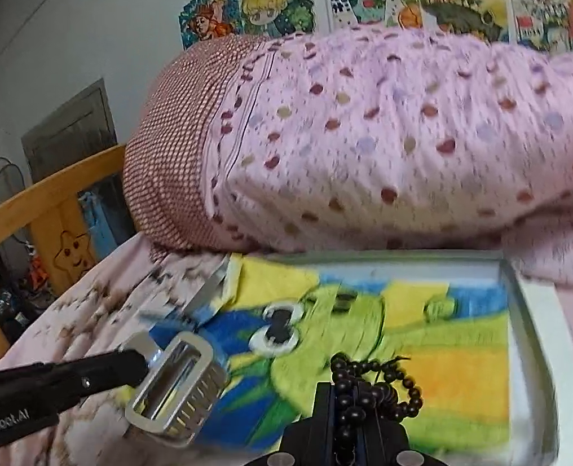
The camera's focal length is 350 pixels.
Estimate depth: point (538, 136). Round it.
About 10 in.
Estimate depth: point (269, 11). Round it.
About 39 in.
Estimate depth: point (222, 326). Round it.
About 15 in.
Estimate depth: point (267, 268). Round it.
About 17 in.
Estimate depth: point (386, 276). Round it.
About 15 in.
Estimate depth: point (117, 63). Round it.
About 50 in.
